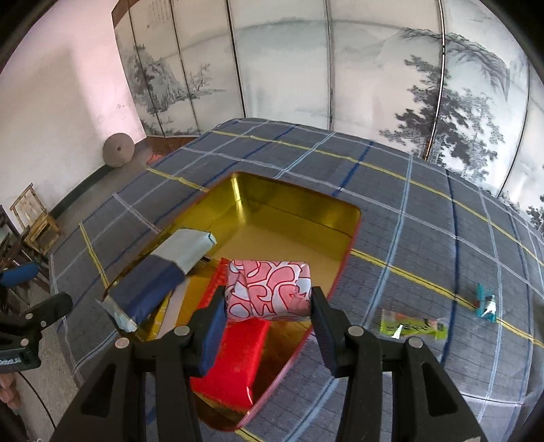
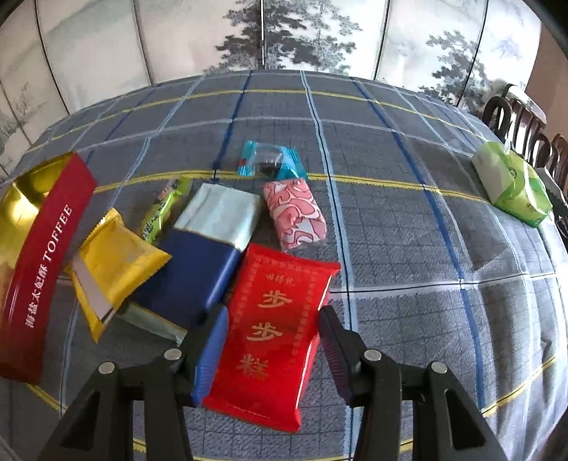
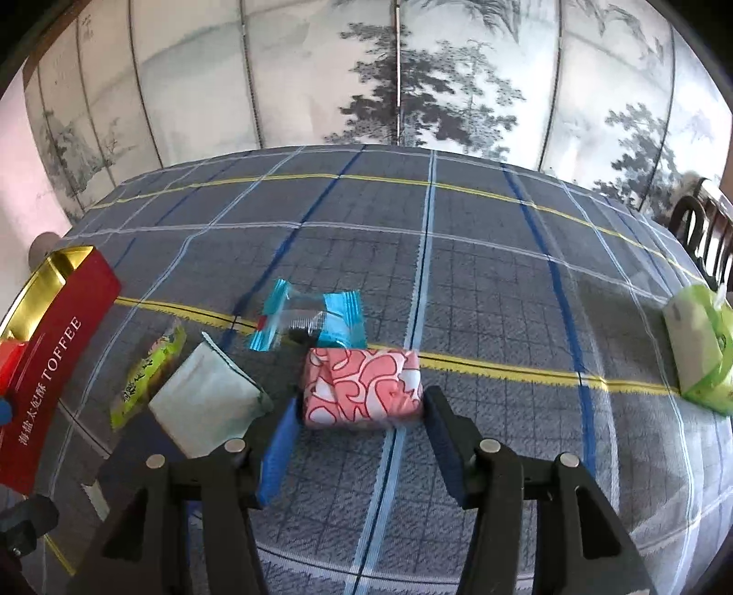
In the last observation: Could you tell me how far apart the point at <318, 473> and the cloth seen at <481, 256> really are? It comes to 178 mm.
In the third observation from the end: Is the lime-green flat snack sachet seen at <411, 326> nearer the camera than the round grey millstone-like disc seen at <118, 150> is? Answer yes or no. Yes.
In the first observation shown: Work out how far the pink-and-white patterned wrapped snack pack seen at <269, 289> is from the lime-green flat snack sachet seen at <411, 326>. It comes to 149 mm.
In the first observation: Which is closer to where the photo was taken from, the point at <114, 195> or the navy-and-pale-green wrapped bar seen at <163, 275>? That would be the navy-and-pale-green wrapped bar seen at <163, 275>.
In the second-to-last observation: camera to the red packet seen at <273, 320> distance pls Looks like 107 mm.
